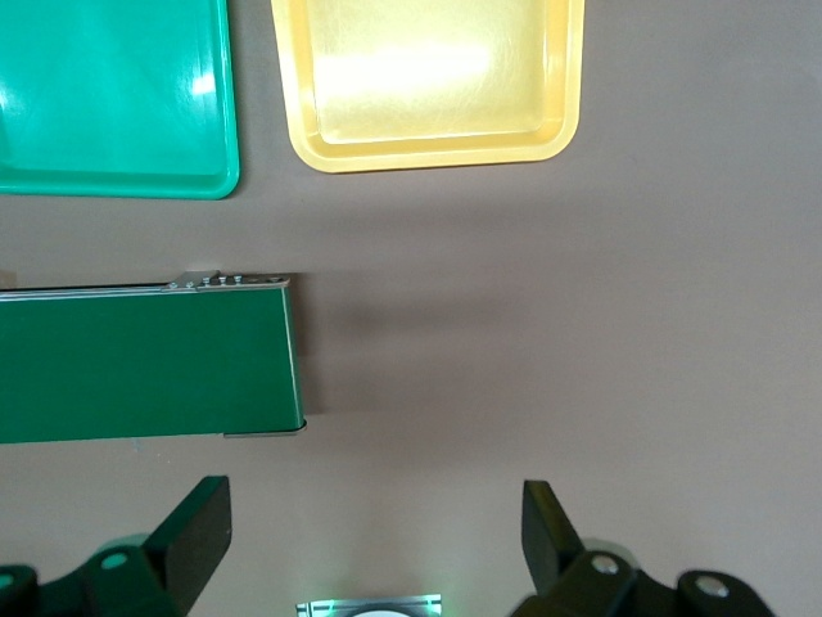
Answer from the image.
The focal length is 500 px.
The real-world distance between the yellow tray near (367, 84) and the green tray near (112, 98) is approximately 23.7 cm.
